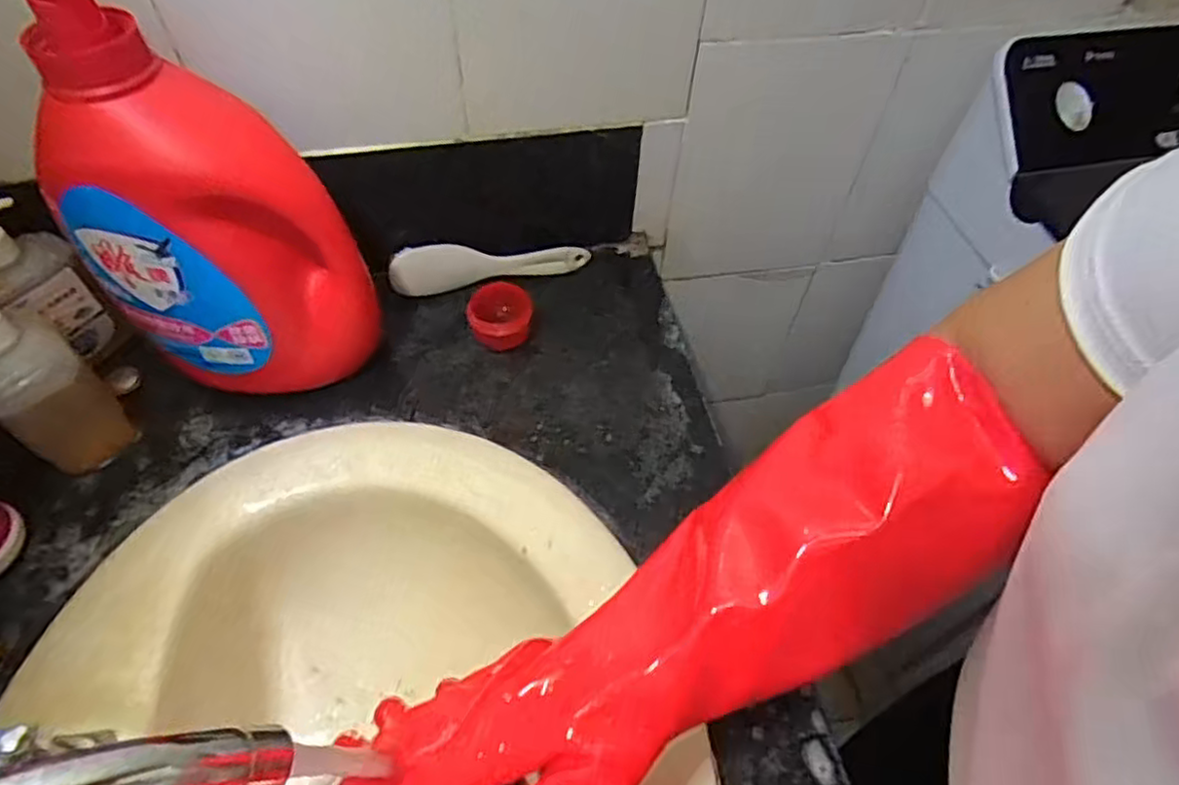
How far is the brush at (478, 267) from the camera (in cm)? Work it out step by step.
Opposite edges: (388, 275), (590, 251)
Physical span across the view ≈ 20.0 cm
Span in pixels = √((590 − 388)² + (275 − 251)²) = 203 px
Focal length ≈ 670 px
Distance from the camera = focal length × physical span / span in pixels = 670 × 20.0 / 203 = 66.0 cm
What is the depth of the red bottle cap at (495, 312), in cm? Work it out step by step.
Opposite edges: (499, 281), (499, 352)
Physical span across the view ≈ 6.5 cm
Span in pixels = 352 − 281 = 71 px
Distance from the camera = focal length × physical span / span in pixels = 670 × 6.5 / 71 = 61.3 cm
